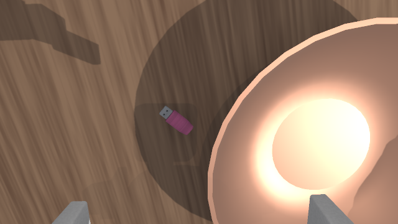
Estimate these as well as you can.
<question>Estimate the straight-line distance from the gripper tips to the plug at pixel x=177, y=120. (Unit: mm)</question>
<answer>107</answer>
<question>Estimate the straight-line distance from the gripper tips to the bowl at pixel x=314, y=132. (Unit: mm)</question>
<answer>146</answer>
